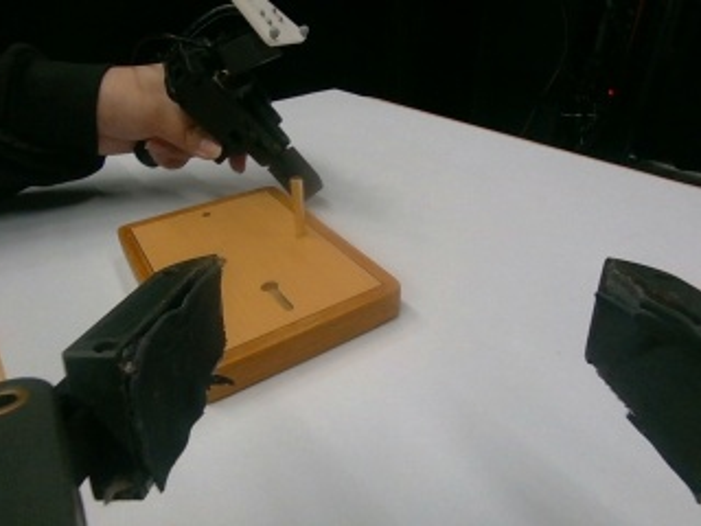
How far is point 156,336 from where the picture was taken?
7.0 cm

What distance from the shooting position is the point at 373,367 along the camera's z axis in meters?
0.243

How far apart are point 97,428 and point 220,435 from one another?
15.5cm

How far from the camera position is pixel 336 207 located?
40.0 cm

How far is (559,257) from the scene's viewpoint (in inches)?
12.72

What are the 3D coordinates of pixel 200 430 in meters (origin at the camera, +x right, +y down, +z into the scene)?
(-0.067, 0.075, 0.213)

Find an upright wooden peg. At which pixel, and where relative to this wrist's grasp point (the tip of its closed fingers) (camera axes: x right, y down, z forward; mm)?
[296,207], offset (-47, -45, 215)

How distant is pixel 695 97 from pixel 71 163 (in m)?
1.865

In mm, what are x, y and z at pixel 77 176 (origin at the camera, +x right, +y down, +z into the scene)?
(-224, -71, 394)

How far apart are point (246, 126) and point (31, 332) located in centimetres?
18.7

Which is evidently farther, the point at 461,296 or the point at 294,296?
the point at 461,296

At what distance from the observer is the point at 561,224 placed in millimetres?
363

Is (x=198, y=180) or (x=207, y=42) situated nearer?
(x=207, y=42)

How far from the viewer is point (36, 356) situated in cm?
25.6

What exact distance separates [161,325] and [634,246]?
1.145 feet

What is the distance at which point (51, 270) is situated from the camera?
1.080 ft

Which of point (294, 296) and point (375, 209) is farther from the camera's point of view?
point (375, 209)

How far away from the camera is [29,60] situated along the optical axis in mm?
338
